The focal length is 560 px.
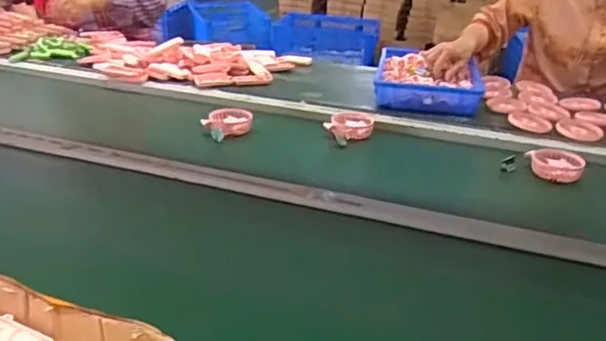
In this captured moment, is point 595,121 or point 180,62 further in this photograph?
point 180,62

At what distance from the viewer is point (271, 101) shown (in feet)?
4.098

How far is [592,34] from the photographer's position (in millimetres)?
1282

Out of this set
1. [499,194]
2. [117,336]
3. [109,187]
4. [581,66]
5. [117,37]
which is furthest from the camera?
[117,37]

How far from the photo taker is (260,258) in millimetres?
937

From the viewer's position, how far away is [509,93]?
128.8 centimetres

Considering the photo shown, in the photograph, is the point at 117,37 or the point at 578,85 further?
the point at 117,37

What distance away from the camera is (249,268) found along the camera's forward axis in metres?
0.944

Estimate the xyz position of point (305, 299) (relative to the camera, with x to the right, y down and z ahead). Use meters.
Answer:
(0.004, 0.210, 0.916)

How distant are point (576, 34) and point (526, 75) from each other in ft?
0.667

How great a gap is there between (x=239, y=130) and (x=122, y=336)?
0.629 metres

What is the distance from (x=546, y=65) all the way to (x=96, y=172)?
1.086m

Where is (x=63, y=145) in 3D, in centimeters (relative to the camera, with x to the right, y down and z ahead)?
(-43.3, -4.6, 101.8)

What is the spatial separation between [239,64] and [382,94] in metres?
0.385

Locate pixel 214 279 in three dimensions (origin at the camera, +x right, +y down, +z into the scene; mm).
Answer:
(-149, 186, 958)

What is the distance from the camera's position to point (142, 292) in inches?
38.14

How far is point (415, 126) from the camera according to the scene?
1097 mm

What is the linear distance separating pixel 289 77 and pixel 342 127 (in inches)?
13.35

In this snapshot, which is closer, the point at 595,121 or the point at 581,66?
the point at 595,121

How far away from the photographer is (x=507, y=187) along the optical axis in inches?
40.75

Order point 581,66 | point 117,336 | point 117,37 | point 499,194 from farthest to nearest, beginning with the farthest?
1. point 117,37
2. point 581,66
3. point 499,194
4. point 117,336

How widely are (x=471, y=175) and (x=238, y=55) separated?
0.669 m

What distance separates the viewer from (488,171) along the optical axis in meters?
1.047
